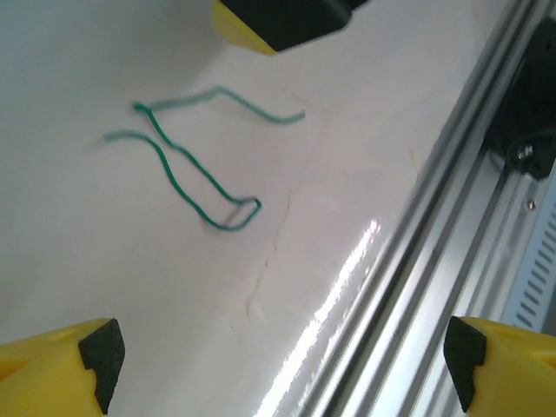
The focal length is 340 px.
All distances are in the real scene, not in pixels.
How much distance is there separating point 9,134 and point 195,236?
0.14 m

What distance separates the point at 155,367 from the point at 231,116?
181 mm

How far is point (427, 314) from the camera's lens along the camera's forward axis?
267mm

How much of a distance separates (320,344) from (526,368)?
188 mm

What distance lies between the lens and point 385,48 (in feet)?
1.05

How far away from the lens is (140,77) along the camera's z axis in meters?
0.25

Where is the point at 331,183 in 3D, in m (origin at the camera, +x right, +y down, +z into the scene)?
(0.042, -0.019, 0.272)

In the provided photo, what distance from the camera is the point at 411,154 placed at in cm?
29.8

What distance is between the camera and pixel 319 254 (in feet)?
0.84

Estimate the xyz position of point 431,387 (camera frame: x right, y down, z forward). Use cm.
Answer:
(11.5, 13.4, 25.4)

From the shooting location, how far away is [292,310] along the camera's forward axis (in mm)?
241

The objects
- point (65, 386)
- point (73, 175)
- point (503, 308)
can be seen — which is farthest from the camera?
point (503, 308)

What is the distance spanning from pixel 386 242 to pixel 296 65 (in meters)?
0.17

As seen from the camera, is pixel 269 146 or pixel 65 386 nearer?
pixel 65 386

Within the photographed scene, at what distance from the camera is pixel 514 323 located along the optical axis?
28.5cm

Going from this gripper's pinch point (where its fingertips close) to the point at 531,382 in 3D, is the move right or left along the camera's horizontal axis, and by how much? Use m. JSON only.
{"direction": "right", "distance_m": 0.046}

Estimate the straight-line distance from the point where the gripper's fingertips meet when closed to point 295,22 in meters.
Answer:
0.12

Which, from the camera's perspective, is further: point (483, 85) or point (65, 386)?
point (483, 85)

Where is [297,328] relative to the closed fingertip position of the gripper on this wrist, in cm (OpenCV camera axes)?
(1.2, 5.0, 14.5)

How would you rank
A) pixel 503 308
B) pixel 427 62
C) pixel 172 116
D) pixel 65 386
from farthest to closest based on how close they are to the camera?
pixel 427 62 → pixel 503 308 → pixel 172 116 → pixel 65 386

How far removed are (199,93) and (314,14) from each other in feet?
0.47

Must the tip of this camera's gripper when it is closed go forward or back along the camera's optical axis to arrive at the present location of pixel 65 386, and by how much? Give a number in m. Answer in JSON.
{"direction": "back", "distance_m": 0.022}

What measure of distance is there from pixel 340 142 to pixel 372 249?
91 millimetres

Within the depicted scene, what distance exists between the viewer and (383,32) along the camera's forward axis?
0.32 meters

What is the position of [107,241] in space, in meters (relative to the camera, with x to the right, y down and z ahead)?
(-0.111, 0.021, 0.220)

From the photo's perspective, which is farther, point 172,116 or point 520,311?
point 520,311

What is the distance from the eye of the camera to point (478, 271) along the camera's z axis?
0.945 ft
